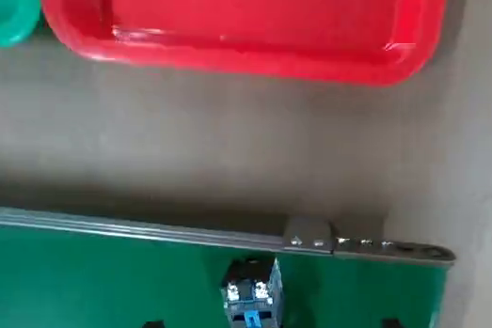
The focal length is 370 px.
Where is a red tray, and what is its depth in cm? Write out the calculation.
Location: (350, 24)
Edge pixels: (52, 26), (439, 26)
Size in the image = 439 − 52 = 387 px
Physical size ≈ 25.6 cm
Depth = focal length × physical size ÷ size in the image = 370 × 25.6 ÷ 387 = 24.5 cm
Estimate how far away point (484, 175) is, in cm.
28.7
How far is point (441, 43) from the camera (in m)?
0.264
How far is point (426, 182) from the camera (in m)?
0.291
